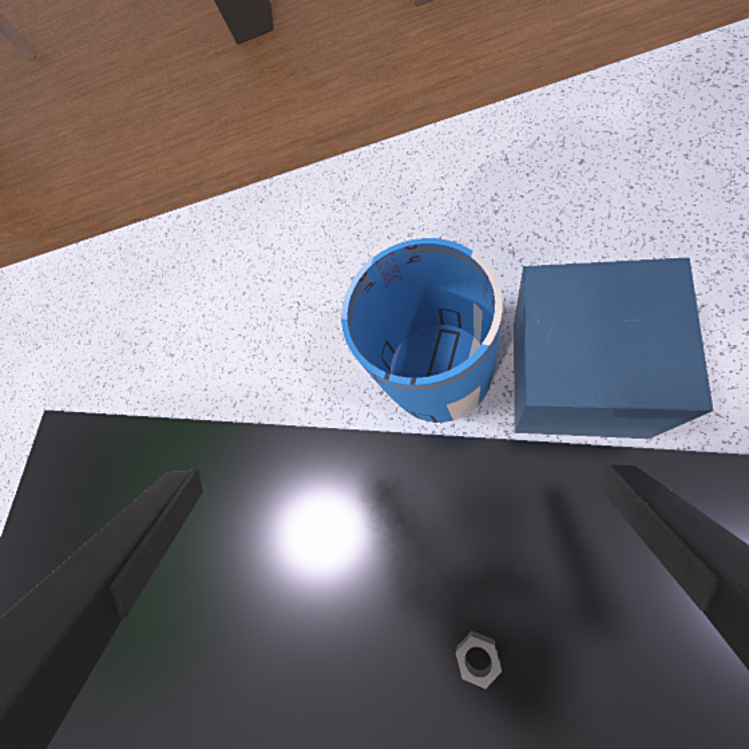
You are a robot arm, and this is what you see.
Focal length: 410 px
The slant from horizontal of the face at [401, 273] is 90°.
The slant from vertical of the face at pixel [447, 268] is 0°.
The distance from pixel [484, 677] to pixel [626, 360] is 11 centimetres.
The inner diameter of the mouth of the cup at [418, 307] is 4 centimetres.
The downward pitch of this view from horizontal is 67°.
